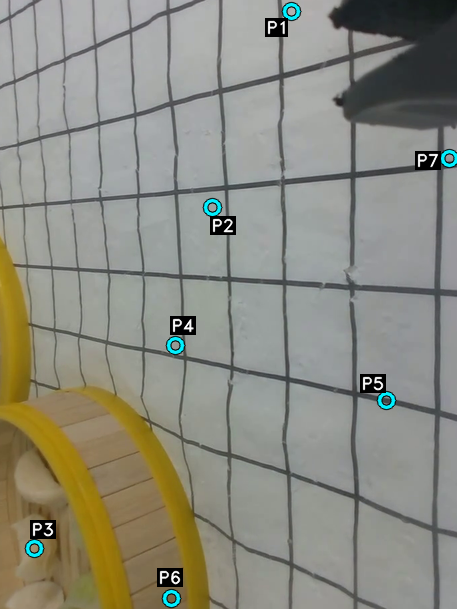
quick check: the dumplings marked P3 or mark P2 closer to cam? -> Looks like mark P2.
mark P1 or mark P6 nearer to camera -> Mark P1 is in front.
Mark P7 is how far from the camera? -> The camera is 23.0 cm from mark P7.
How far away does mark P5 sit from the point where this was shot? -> That's 26.4 cm.
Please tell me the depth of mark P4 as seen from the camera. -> About 37.4 cm from the camera.
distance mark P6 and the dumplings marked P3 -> I get 13.5 cm.
